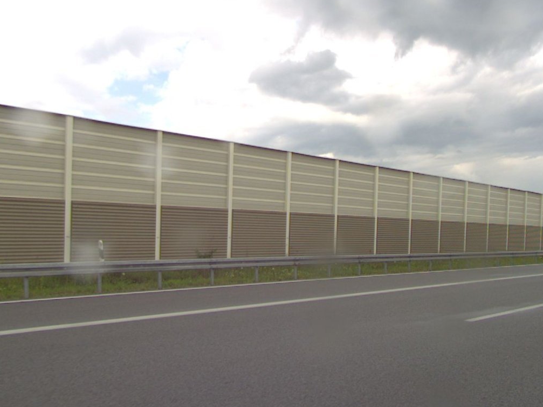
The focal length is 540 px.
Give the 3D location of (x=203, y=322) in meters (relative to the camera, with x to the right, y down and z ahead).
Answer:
(-1.16, 1.95, 8.97)

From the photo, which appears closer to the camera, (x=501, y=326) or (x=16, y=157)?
(x=501, y=326)

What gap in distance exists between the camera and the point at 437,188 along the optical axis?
1528 inches

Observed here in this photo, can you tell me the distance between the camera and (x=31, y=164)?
18.1 m

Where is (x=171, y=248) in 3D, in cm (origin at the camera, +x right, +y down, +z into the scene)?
(-423, 184, 2229)

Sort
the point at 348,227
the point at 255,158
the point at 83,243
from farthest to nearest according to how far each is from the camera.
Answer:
the point at 348,227 > the point at 255,158 > the point at 83,243

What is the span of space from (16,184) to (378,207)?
2190 cm

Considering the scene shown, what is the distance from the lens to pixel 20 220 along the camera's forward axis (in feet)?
57.9

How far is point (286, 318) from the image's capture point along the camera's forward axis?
9.54m

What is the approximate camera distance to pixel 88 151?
778 inches

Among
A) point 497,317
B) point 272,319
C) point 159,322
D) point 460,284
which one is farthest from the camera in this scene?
point 460,284

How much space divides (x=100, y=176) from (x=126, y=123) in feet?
7.62

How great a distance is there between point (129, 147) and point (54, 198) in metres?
3.80

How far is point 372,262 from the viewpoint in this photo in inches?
942

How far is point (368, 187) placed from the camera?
32975 mm

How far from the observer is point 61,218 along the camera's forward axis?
18.7m

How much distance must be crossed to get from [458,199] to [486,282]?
78.9 feet

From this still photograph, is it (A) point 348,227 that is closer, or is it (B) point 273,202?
(B) point 273,202

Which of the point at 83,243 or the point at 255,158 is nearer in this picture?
the point at 83,243

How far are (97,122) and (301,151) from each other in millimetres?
11735

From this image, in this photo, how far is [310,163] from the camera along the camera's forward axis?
29114 millimetres

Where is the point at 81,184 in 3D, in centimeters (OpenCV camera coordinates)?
(-715, -72, 1954)

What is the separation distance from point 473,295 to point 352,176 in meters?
18.3
